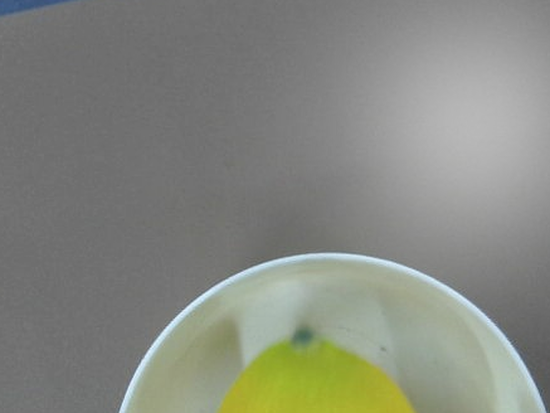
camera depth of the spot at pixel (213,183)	0.206 metres
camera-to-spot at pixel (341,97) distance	0.202 metres
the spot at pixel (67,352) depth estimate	0.211 metres
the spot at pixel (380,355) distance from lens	0.196 metres
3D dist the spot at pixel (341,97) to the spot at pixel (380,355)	0.089 metres
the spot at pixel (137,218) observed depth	0.208 metres
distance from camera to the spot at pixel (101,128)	0.208 metres
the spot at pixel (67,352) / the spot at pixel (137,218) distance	0.054 metres
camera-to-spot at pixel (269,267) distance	0.164 metres
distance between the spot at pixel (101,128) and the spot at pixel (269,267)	0.087 metres
